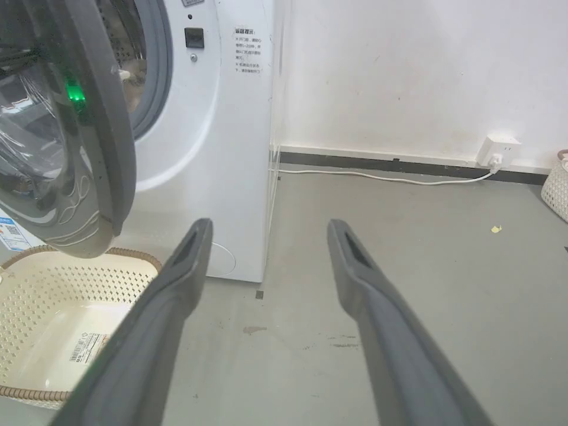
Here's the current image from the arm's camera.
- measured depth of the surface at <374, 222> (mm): 842
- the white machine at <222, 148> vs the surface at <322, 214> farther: surface at <322, 214>
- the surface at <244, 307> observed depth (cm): 61.0
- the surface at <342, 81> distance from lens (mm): 867
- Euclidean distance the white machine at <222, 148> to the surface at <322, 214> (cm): 49.4
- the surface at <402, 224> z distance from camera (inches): 33.3
